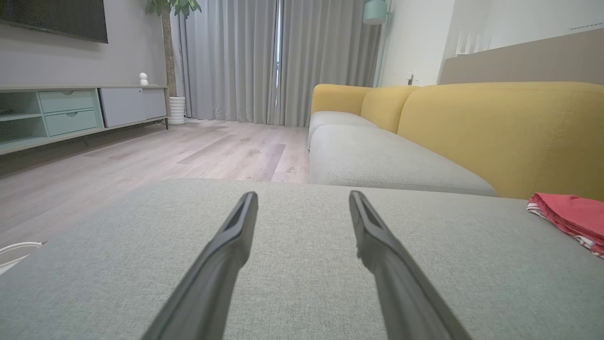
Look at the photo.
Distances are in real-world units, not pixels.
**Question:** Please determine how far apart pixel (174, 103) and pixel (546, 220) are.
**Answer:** 3.41 metres

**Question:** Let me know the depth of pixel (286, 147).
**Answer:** 2.37 metres

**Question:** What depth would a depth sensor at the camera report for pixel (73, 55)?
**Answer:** 1.82 metres

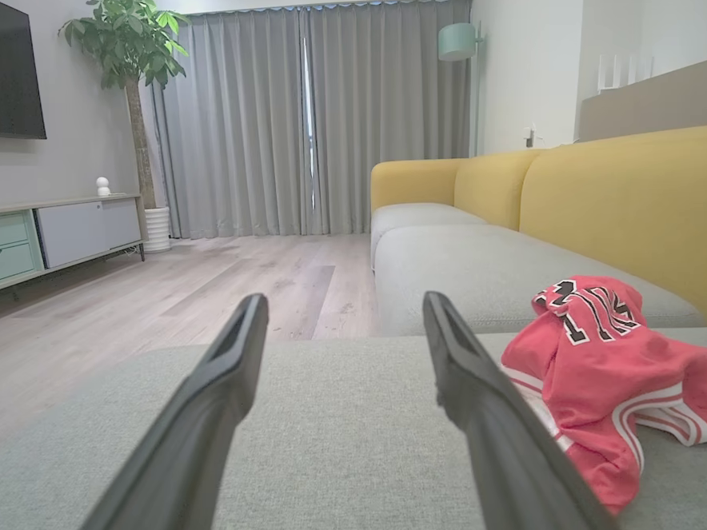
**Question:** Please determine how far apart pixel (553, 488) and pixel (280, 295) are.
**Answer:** 1.92 metres

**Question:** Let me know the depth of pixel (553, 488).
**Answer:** 0.06 metres

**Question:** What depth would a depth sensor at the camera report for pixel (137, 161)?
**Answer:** 3.08 metres

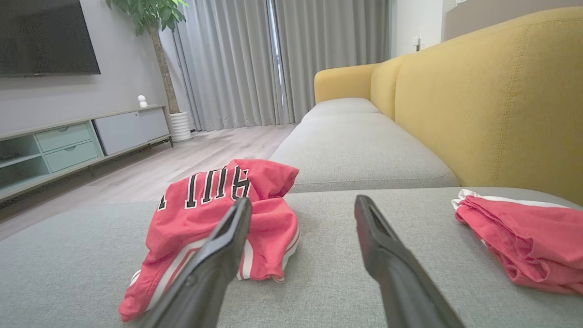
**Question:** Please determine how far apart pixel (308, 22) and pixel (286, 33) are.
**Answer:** 0.31 metres

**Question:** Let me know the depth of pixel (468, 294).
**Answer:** 0.22 metres

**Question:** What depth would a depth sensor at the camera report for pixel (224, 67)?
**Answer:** 3.79 metres

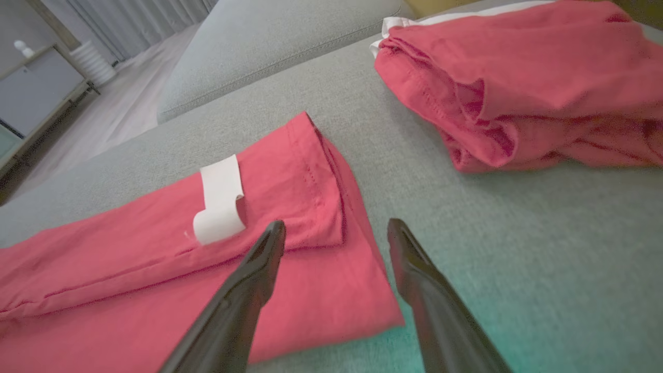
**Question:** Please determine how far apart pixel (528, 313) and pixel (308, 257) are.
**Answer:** 0.09 metres

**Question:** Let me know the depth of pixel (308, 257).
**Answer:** 0.13 metres

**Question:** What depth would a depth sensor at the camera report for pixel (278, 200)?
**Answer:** 0.14 metres

